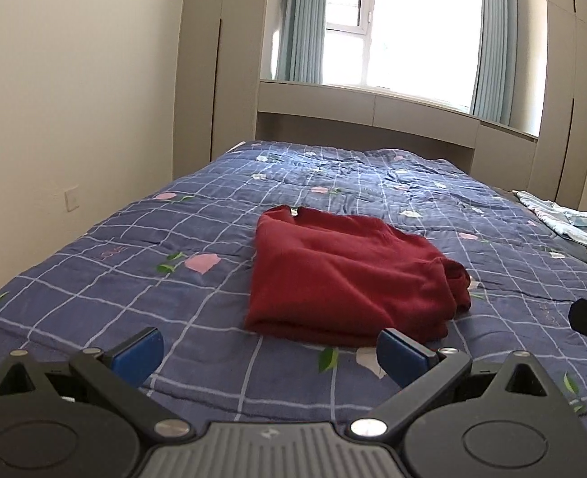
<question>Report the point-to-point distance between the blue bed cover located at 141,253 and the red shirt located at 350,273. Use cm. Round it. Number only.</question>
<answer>27</answer>
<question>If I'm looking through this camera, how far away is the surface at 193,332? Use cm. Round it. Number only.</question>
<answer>28</answer>
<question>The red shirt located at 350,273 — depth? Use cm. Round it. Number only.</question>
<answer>33</answer>
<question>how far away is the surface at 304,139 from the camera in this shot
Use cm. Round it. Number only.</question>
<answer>222</answer>
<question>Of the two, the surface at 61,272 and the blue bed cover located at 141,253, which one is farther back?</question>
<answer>blue bed cover located at 141,253</answer>
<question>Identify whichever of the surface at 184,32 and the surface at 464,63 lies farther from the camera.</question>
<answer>surface at 464,63</answer>
